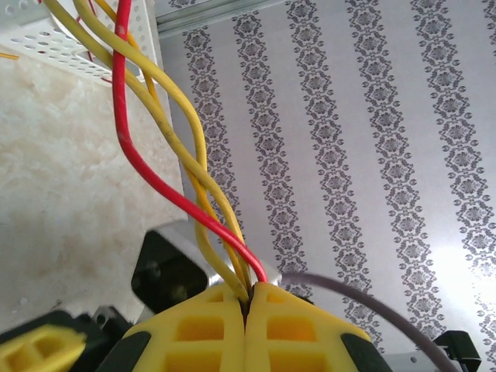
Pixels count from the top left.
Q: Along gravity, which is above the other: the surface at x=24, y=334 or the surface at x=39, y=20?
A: surface at x=24, y=334
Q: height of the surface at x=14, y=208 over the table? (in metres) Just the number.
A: 0.000
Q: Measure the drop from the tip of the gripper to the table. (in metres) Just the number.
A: 0.234
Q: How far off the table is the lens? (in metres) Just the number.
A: 0.257
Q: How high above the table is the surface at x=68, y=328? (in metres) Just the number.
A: 0.141
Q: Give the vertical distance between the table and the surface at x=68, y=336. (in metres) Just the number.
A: 0.145
